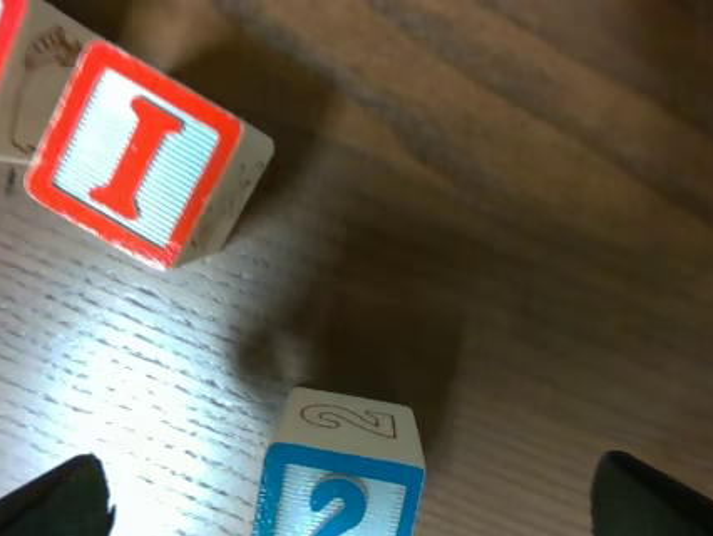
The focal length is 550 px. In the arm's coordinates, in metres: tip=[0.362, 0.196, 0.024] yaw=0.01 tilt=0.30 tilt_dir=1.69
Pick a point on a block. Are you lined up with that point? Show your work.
Block: pixel (343, 459)
Going straight down, the gripper lands at: (341, 487)
Error right in the picture ≈ 0.001 m
Error up in the picture ≈ 0.005 m
Picture right, in the arm's axes = (cos(yaw), sin(yaw)) = (cos(0.01), sin(0.01)) = (1.000, 0.010)
Picture up, in the arm's axes = (-sin(yaw), cos(yaw)) = (-0.010, 1.000)
Move = error right * picture right + error up * picture up = 0.001 * (1.000, 0.010) + 0.005 * (-0.010, 1.000) = (0.001, 0.005) m
Target = tip + move = (0.362, 0.196) + (0.001, 0.005) = (0.363, 0.201) m
Length of the move = sqrt(0.001^2 + 0.005^2) = 0.005 m
Lined up (within 0.02 m)? 0.005 < 0.02, so yes
